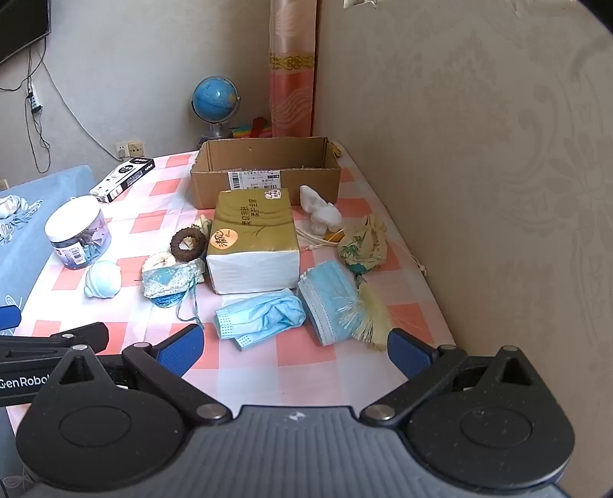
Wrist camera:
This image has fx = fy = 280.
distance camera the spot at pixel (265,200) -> The distance from the camera to the spot at pixel (265,200) comes out to 0.349 m.
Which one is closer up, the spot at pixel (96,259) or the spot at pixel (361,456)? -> Between the spot at pixel (361,456) and the spot at pixel (96,259), the nearer to the camera turns out to be the spot at pixel (361,456).
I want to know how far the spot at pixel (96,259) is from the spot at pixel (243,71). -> The distance from the spot at pixel (96,259) to the spot at pixel (243,71) is 1.188 m.
